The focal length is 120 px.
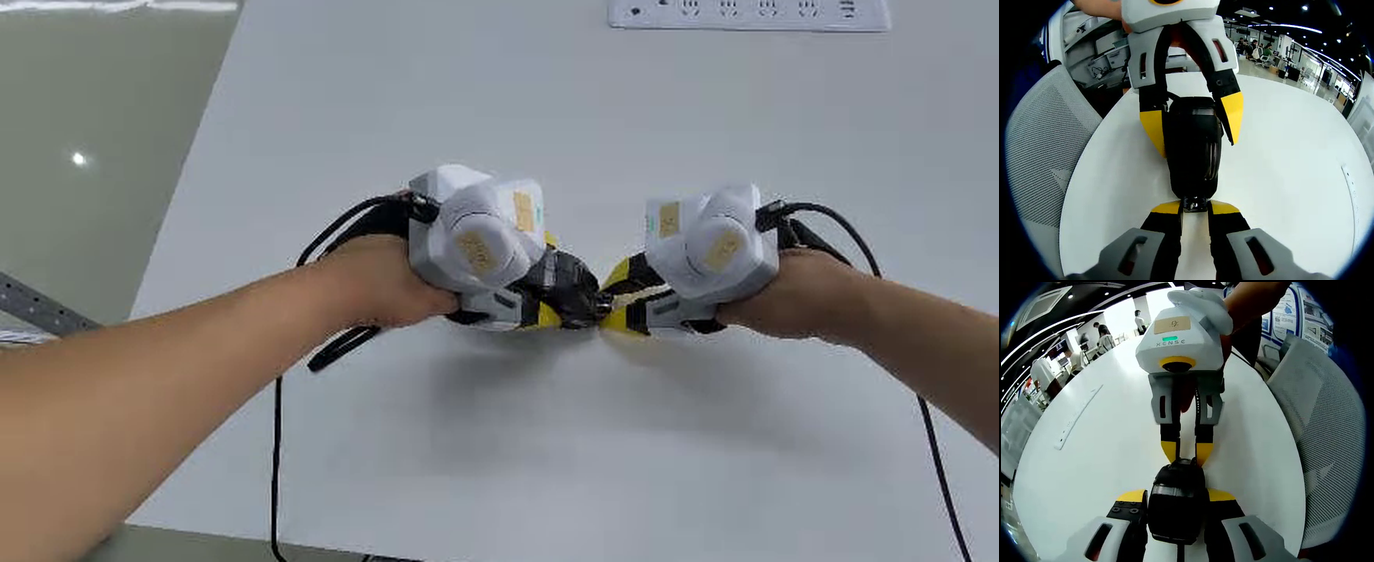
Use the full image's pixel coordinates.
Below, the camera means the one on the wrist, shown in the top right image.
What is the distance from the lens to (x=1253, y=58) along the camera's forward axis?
3795 millimetres

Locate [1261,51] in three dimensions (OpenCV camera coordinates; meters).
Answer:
(2.703, -3.553, 3.283)

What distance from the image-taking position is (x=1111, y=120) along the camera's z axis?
0.765 ft

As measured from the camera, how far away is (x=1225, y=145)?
177mm

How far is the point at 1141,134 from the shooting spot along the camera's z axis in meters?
0.198

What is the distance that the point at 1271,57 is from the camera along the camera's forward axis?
317.4cm

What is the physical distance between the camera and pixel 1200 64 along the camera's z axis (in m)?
0.096

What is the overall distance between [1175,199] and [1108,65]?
1564 millimetres

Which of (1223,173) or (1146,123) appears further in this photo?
(1223,173)

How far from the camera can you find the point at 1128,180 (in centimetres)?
14.2

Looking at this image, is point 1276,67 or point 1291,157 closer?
point 1291,157

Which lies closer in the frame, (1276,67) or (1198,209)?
(1198,209)

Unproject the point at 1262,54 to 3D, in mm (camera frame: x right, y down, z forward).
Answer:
(2742, -3455, 3310)

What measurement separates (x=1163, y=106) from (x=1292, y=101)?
0.414m

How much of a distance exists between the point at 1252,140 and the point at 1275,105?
0.174 m

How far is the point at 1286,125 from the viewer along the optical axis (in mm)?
208

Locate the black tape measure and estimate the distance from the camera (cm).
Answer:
[1193,146], 9.3 cm

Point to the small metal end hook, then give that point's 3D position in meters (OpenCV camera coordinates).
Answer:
[1194, 203], at (0.002, 0.056, 0.107)

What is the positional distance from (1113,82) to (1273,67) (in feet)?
15.372
